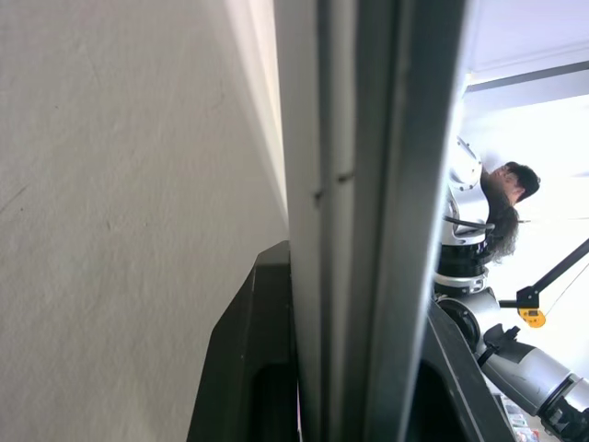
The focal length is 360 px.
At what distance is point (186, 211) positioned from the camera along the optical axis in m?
0.16

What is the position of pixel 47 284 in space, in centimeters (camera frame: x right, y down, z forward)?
(-7.4, 1.9, 10.6)

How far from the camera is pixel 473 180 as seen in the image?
348 mm

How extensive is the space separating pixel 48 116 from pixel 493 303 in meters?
0.42

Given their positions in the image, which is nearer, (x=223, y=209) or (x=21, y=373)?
(x=21, y=373)

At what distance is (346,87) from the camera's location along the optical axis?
0.140ft

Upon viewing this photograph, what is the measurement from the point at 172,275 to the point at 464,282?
1.069 ft

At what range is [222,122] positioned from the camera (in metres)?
0.19

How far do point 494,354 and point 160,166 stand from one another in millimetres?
383

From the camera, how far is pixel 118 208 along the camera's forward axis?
0.13m

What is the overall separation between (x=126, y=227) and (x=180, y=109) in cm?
6.4

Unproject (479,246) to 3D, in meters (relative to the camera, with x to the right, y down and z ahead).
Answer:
(0.189, 0.026, 0.366)

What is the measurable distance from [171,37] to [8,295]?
0.416ft

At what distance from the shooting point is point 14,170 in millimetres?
102

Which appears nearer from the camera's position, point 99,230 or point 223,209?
point 99,230

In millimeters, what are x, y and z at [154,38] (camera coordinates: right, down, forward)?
(-62, -80, 154)

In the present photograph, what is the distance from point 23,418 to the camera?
9.7cm

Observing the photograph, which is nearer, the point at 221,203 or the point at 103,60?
the point at 103,60

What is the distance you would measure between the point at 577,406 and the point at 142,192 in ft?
1.42

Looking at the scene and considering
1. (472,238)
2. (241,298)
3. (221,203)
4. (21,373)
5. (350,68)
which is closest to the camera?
(350,68)

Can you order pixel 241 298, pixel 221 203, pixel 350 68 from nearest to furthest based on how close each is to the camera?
pixel 350 68, pixel 241 298, pixel 221 203

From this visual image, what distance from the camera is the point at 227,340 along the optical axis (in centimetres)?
6.1

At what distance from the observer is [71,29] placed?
0.12 m
